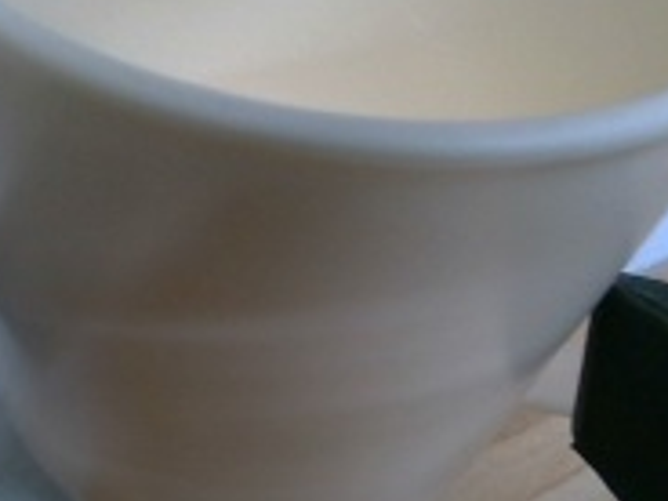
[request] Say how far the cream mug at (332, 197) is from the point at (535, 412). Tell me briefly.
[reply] roughly 12.9 centimetres
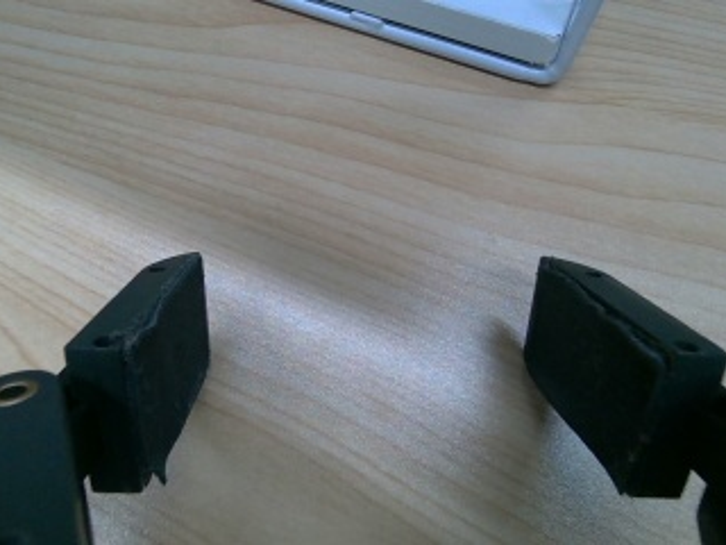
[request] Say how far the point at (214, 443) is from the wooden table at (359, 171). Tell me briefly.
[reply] roughly 7.4 centimetres
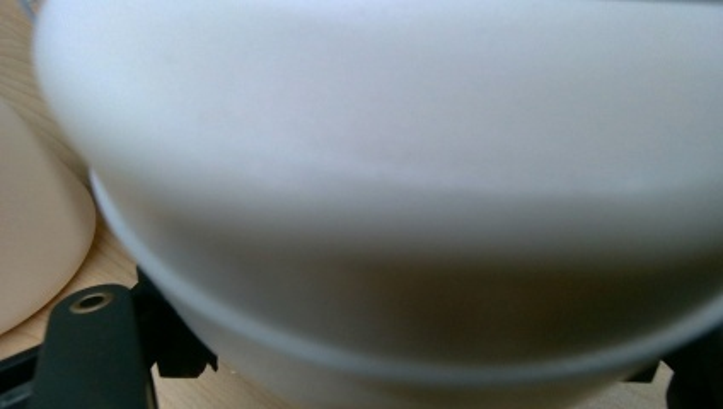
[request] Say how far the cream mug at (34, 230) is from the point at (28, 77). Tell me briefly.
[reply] roughly 16.7 centimetres
